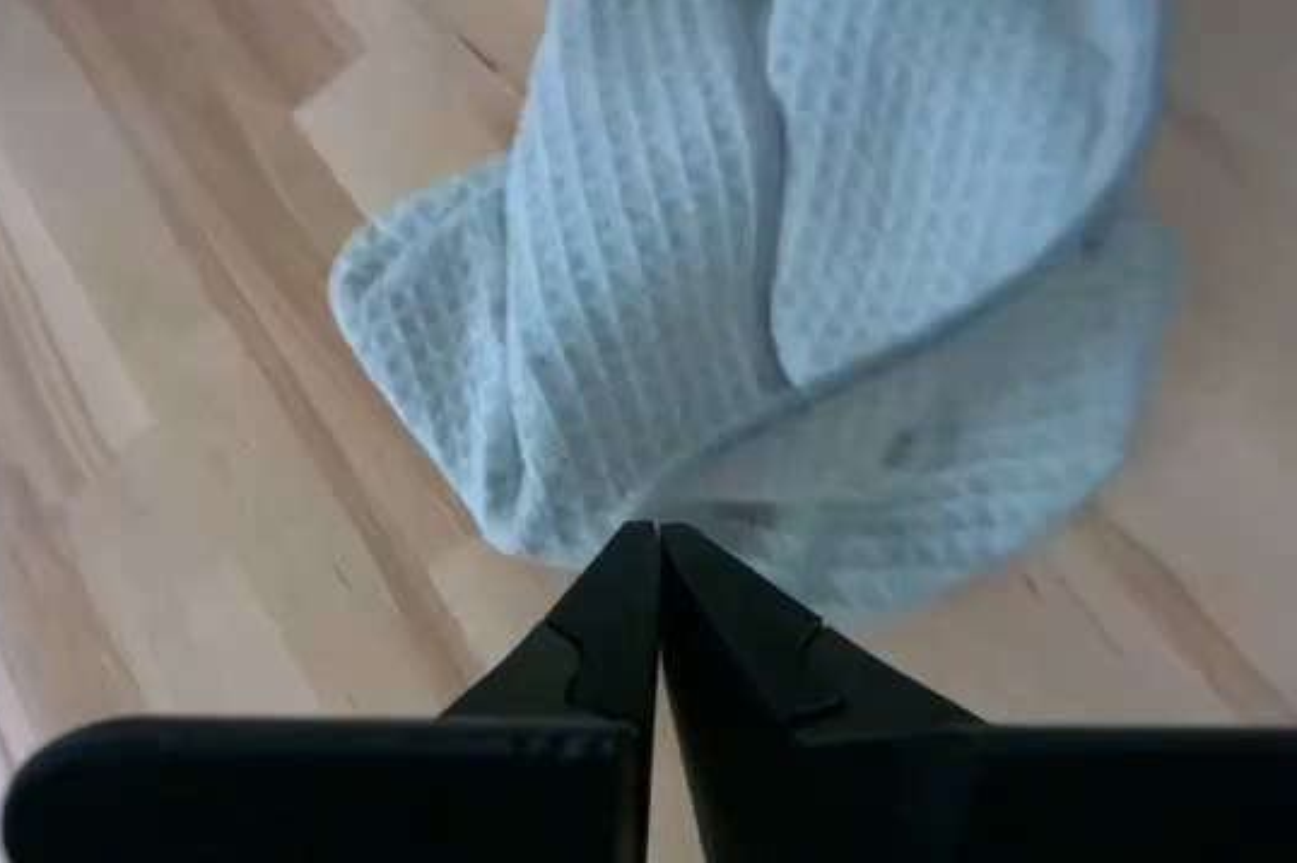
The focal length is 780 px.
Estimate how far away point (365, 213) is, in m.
0.23
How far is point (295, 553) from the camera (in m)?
0.21
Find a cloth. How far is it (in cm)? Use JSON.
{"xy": [767, 319], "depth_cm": 18.6}
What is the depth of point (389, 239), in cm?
21.1
